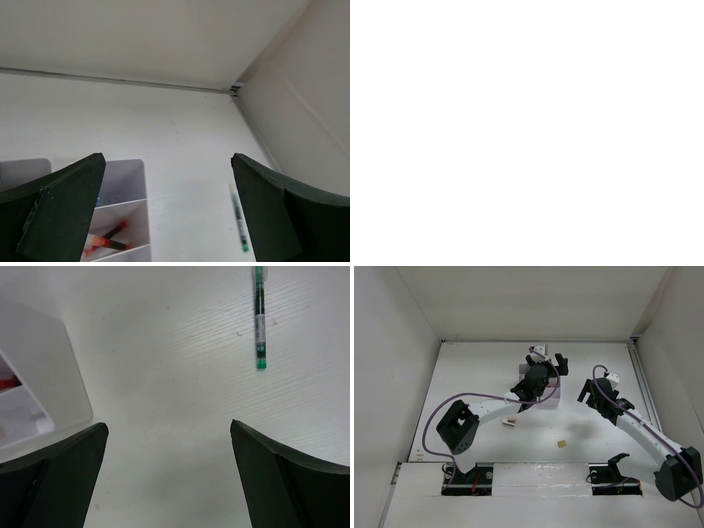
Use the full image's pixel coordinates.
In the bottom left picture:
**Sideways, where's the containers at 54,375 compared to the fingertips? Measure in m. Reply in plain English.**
I need to move sideways to line up with the containers at 54,375, and the move is 0.128m left.

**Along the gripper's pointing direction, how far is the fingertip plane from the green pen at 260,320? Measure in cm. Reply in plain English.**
The fingertips would draw even with the green pen at 260,320 after a forward move of 13.3cm.

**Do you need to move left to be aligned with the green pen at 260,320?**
No

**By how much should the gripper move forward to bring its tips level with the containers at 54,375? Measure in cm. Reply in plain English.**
In the pointing direction, the distance still to close between the jaws and the containers at 54,375 is 9.1cm.

